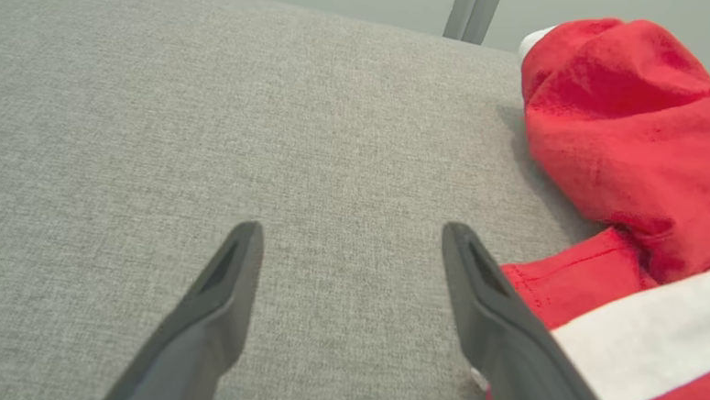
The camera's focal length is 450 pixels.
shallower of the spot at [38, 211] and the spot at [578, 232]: the spot at [38, 211]
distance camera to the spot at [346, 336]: 16.0 centimeters
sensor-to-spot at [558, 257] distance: 20.3 centimeters
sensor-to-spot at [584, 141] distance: 21.7 centimeters
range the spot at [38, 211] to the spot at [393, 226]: 14.5 centimeters
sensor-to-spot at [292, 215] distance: 19.3 centimeters
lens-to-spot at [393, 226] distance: 20.1 centimeters
